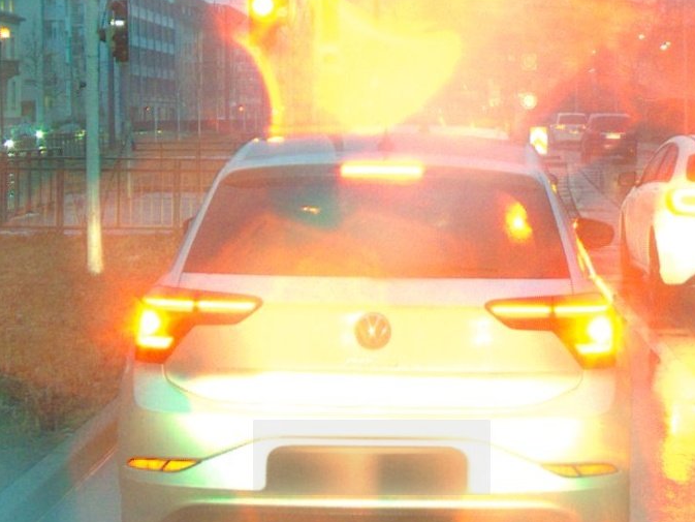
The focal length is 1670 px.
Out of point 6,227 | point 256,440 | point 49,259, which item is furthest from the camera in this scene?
point 6,227

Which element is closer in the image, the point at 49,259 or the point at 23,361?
the point at 23,361

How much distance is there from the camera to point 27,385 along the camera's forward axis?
29.6ft

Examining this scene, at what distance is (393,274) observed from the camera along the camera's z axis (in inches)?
204

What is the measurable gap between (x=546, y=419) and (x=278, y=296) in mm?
904

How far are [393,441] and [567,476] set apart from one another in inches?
21.2

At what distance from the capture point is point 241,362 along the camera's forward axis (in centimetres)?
521

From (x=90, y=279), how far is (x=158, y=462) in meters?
9.40

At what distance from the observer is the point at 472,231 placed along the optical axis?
205 inches

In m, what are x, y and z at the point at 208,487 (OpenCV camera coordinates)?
(-0.42, 0.65, 5.22)

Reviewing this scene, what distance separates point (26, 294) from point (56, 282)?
3.72ft

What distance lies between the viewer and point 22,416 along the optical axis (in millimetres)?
8113

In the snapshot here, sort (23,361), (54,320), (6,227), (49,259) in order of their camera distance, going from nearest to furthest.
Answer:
(23,361)
(54,320)
(49,259)
(6,227)

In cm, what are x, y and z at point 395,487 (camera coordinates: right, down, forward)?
(15, 65, 513)

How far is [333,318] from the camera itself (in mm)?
5184

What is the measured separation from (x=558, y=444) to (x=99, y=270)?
33.0 ft

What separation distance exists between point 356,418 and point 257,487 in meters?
0.36

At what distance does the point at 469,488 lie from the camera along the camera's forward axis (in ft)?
16.8

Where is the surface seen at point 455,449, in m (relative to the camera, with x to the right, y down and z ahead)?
(0.33, 0.54, 5.14)

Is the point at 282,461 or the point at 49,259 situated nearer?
the point at 282,461

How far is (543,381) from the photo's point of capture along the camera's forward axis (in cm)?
516

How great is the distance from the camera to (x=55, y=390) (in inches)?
344

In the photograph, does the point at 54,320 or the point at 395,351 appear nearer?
the point at 395,351
